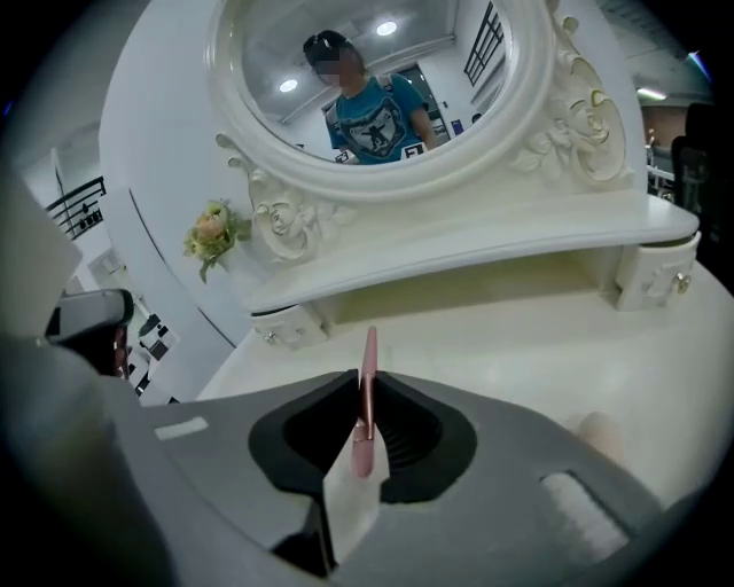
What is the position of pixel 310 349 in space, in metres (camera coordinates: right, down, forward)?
(-0.090, 0.097, 0.264)

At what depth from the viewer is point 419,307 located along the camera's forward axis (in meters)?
0.242

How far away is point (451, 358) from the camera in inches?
6.35

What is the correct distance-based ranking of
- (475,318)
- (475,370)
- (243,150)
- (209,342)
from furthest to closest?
(209,342)
(243,150)
(475,318)
(475,370)

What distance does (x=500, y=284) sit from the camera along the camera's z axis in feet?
0.666

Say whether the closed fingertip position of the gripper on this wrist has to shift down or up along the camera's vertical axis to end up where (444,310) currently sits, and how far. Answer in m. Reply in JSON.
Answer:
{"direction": "up", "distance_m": 0.025}

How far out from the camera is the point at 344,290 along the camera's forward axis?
0.196m

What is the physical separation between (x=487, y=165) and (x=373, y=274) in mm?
197

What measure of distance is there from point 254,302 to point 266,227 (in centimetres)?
15.3

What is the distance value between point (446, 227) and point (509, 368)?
0.178m

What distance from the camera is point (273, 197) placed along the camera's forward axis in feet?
0.902

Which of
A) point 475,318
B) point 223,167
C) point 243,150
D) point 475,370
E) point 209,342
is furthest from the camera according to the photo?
point 209,342

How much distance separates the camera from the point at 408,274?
16.6 cm

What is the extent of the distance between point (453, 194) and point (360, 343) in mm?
238

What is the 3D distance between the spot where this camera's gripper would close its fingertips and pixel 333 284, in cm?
11.6

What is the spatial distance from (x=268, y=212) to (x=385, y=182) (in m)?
0.234

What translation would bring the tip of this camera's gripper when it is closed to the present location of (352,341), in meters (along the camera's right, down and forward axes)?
(-0.012, 0.022, 0.136)

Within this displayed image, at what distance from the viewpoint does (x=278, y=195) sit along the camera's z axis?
10.60 inches

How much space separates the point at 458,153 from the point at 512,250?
0.135 meters

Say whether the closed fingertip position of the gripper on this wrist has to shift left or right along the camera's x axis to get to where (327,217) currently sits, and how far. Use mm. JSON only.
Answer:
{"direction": "left", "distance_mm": 58}

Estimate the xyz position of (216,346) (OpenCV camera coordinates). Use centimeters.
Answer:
(-113.1, 43.5, 103.1)

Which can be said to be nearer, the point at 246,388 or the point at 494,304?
the point at 494,304

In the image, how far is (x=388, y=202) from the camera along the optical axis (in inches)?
9.01

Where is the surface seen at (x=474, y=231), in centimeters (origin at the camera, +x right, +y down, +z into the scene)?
(11.9, -6.5, 16.8)

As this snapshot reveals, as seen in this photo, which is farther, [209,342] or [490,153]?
[209,342]

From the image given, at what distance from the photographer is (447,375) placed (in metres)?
0.148
